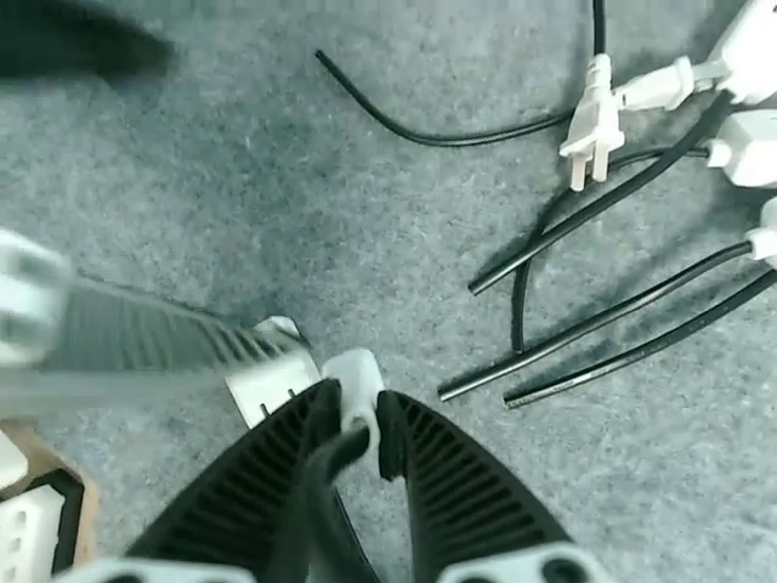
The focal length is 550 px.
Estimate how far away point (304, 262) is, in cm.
22.7
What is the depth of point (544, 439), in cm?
22.0
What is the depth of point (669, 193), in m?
0.227
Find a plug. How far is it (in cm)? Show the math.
Location: (595, 136)
Edge pixels: (573, 116), (623, 133)
Apparent size = sqrt((623 - 573)^2 + (133 - 116)^2) = 53 px
Actual size: about 2.0 cm
Distance from the camera = focal length * actual size / apparent size = 550 * 2.0 / 53 = 20.8 cm
